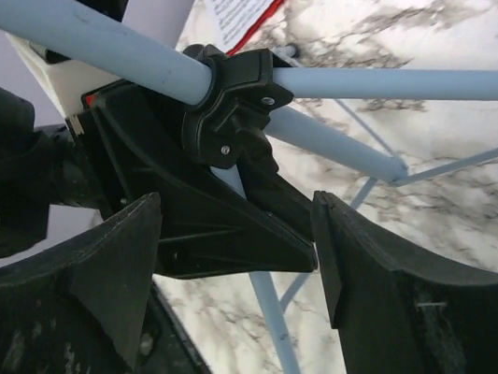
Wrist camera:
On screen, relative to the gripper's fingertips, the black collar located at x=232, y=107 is higher.
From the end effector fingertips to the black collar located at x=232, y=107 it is 1.5 in.
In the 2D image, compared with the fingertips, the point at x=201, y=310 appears lower.
